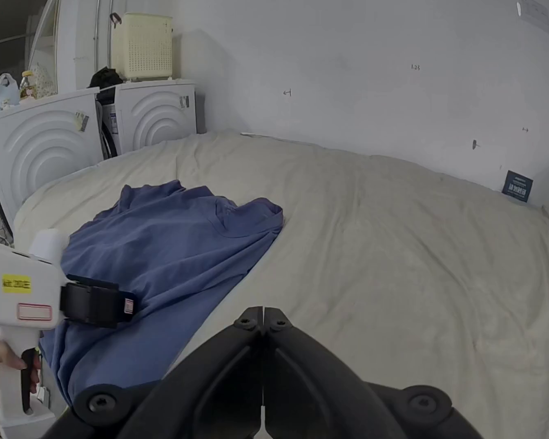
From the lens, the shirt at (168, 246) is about 35.7 cm away.
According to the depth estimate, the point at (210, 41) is 118.4 cm from the camera.
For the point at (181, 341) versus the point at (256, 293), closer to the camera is the point at (181, 341).
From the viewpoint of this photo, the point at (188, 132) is 132.8 cm away.
